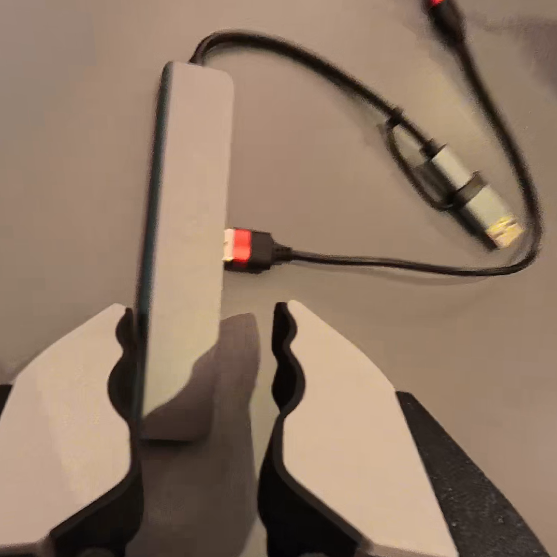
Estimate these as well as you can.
the camera and the spot at pixel (519, 177) less than 13 cm apart?
1: No
2: Yes
Answer: 1
farther from camera: the spot at pixel (184, 71) or the spot at pixel (470, 151)?
1: the spot at pixel (470, 151)
2: the spot at pixel (184, 71)
Answer: 1
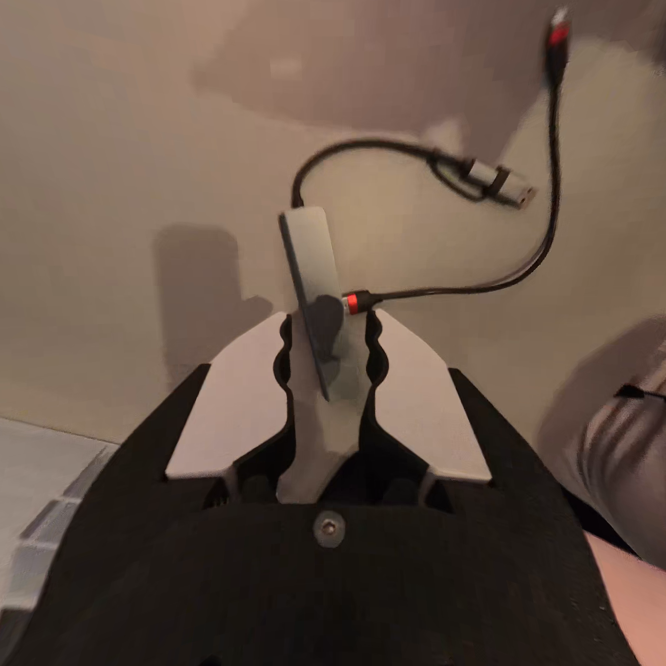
the camera and the spot at pixel (533, 259) less than 9 cm apart?
1: Yes
2: No
Answer: 2
farther from camera: the spot at pixel (608, 515) or the spot at pixel (262, 246)?
1: the spot at pixel (262, 246)
2: the spot at pixel (608, 515)
Answer: 2
